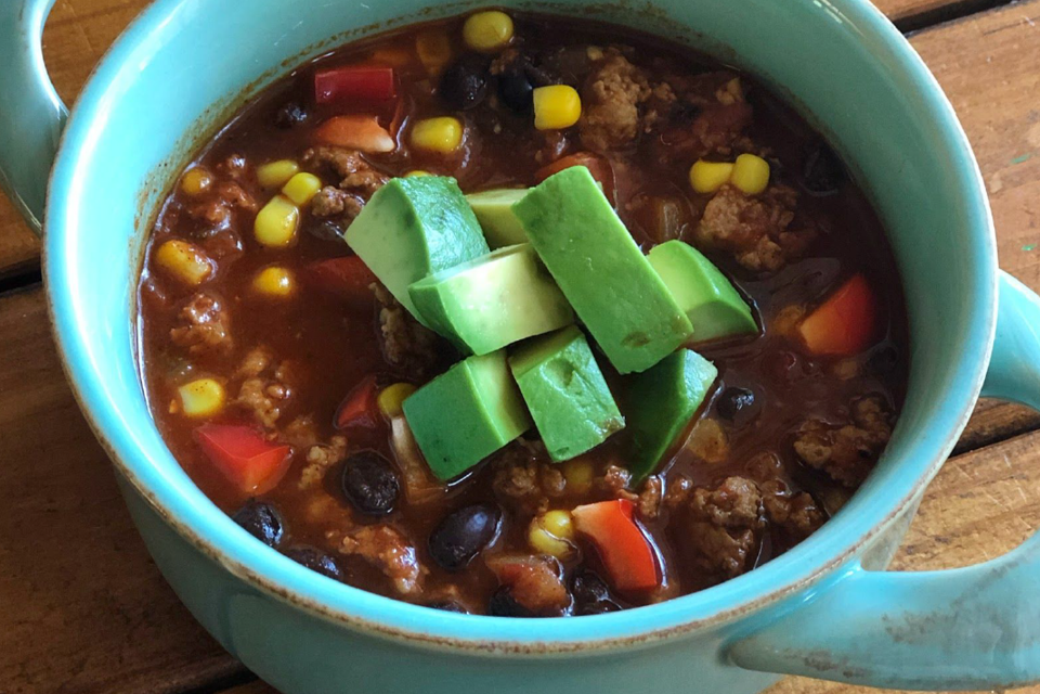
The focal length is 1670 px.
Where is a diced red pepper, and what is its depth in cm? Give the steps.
Pixel: (244, 455)
Edges: (195, 429), (282, 476)
Span in pixels = √((282 - 195)² + (476 - 429)²) = 99 px
Physical span ≈ 1.6 cm
Depth = focal length × physical span / span in pixels = 1670 × 1.6 / 99 = 27.0 cm
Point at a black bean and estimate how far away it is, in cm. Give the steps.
Pixel: (463, 536)
Edges: (433, 560), (496, 509)
Span in pixels = √((496 - 433)² + (560 - 509)²) = 81 px
Physical span ≈ 1.2 cm
Depth = focal length × physical span / span in pixels = 1670 × 1.2 / 81 = 24.7 cm
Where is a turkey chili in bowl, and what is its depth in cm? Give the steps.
Pixel: (523, 320)
Edges: (144, 298), (902, 342)
Span in pixels = √((902 - 144)² + (342 - 298)²) = 759 px
Physical span ≈ 12.3 cm
Depth = focal length × physical span / span in pixels = 1670 × 12.3 / 759 = 27.1 cm
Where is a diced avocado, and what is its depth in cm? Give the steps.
Pixel: (601, 270)
Edges: (543, 181), (660, 359)
Span in pixels = √((660 - 543)² + (359 - 181)²) = 213 px
Physical span ≈ 3.3 cm
Depth = focal length × physical span / span in pixels = 1670 × 3.3 / 213 = 25.9 cm
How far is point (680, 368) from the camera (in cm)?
26.3
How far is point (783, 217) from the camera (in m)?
0.29
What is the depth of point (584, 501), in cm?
26.2
